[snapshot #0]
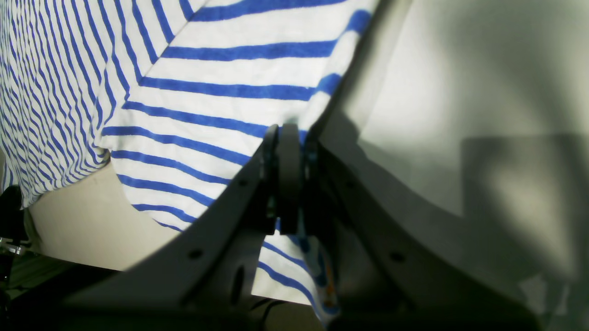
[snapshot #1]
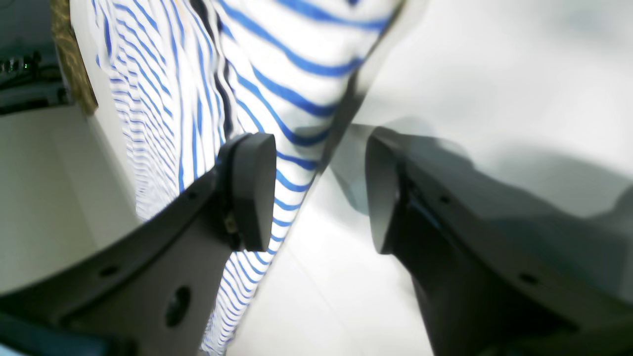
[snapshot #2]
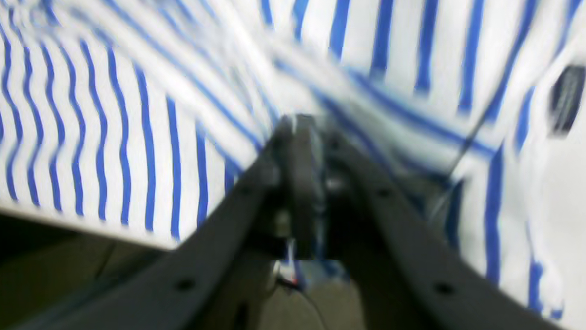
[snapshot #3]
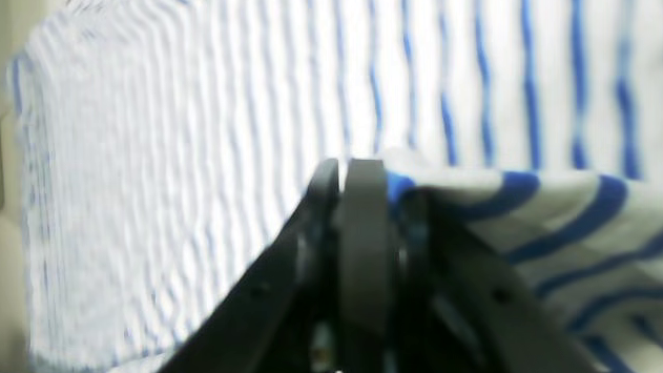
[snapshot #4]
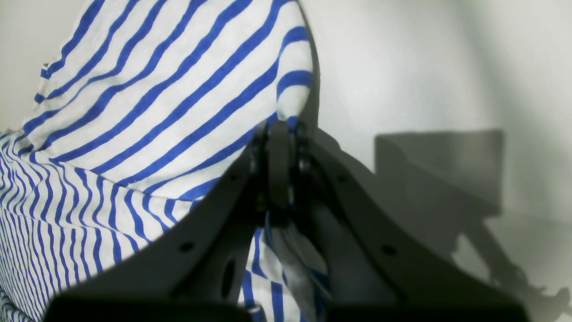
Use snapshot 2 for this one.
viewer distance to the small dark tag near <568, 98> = 5.2 inches
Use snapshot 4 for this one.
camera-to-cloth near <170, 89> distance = 5.6 inches
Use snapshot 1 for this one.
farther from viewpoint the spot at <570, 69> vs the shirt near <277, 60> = The shirt near <277, 60>
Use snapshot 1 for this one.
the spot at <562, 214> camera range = 3.1 inches
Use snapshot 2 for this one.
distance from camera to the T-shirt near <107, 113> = 7.8 inches
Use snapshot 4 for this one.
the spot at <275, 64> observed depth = 4.7 inches
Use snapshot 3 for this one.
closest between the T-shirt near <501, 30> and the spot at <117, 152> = The T-shirt near <501, 30>
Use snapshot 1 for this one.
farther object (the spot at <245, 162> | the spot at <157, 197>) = The spot at <157, 197>
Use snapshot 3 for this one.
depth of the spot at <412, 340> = 3.6 inches
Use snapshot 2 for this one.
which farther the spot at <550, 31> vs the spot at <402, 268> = The spot at <550, 31>
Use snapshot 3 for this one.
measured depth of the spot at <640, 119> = 7.0 inches
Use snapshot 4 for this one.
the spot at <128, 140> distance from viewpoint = 6.3 inches
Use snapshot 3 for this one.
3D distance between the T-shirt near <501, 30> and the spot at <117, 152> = 13.2 inches
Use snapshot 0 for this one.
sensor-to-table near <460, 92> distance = 3.2 inches
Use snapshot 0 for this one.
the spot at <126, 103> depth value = 7.0 inches
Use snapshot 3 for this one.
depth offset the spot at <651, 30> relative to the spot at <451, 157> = -2.0 inches
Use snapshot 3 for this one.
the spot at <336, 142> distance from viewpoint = 10.9 inches
